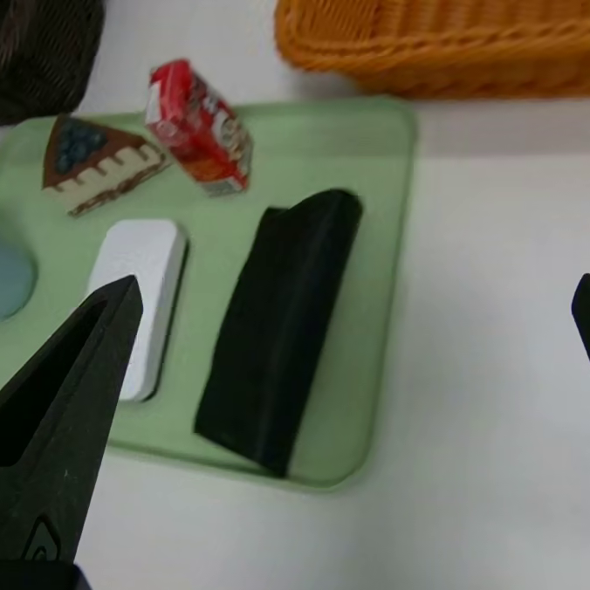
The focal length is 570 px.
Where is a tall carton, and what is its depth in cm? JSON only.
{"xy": [199, 138], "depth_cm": 36.0}
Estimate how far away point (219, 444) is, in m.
0.343
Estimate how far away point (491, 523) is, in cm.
30.2
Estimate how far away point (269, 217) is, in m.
0.381
